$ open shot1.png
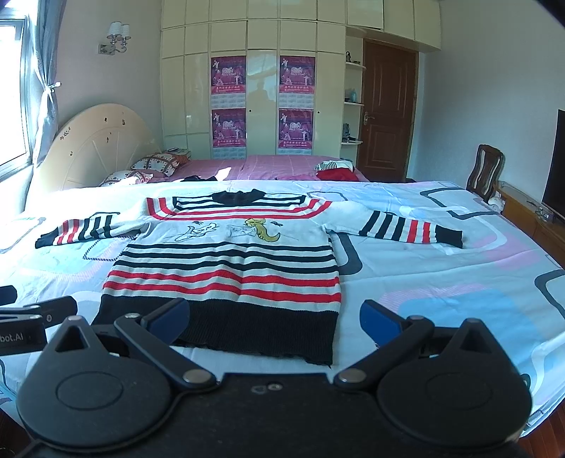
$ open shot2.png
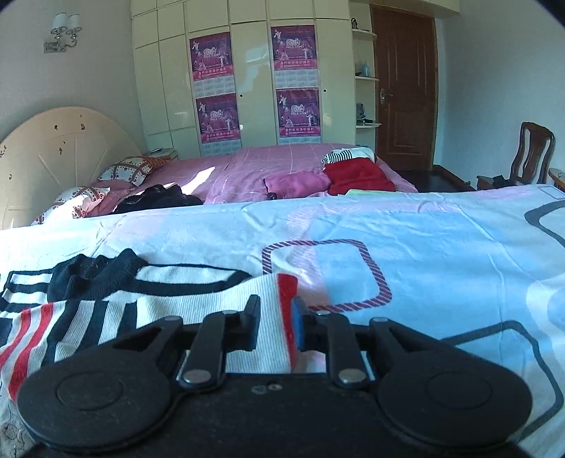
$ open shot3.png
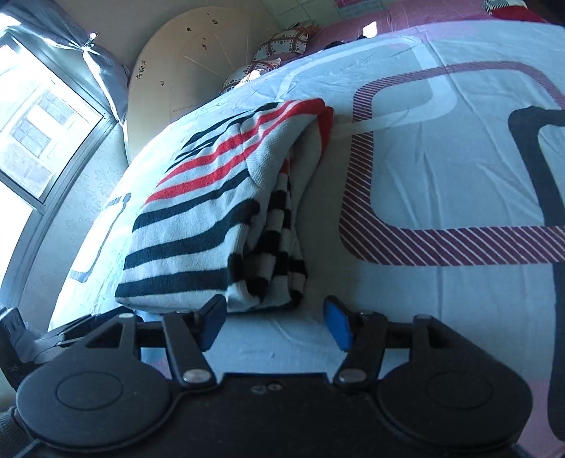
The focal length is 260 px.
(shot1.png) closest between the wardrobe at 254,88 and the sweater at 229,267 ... sweater
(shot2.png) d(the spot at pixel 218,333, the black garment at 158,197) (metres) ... 1.0
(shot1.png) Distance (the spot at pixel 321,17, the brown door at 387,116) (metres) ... 1.6
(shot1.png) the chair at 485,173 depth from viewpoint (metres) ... 1.9
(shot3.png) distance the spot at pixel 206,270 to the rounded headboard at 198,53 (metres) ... 1.6
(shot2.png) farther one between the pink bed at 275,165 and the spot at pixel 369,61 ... spot at pixel 369,61
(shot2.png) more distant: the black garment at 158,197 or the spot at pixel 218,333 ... black garment at 158,197
